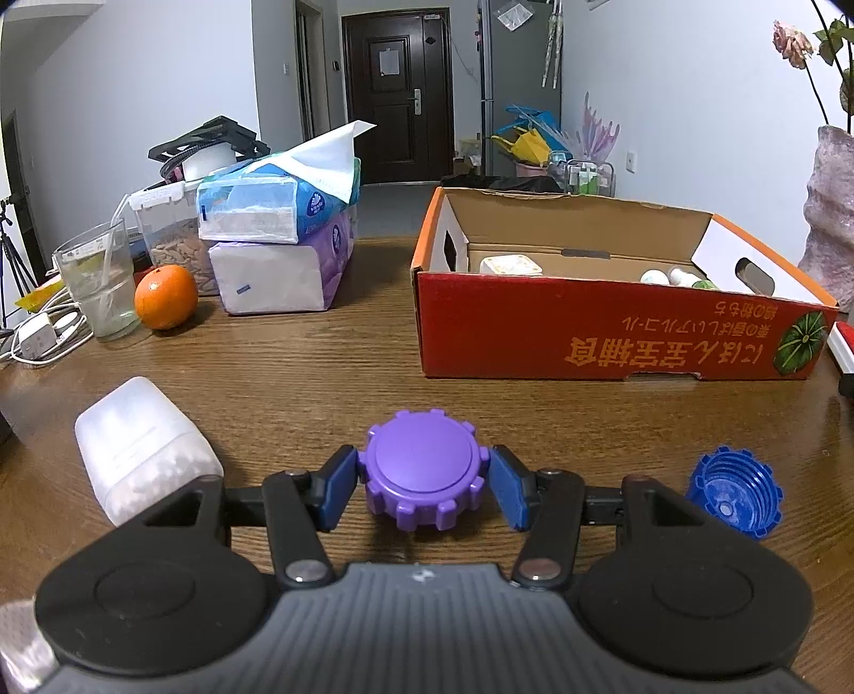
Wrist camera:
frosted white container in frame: YES
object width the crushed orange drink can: crushed orange drink can not found
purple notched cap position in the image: 423,470
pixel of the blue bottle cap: 736,494
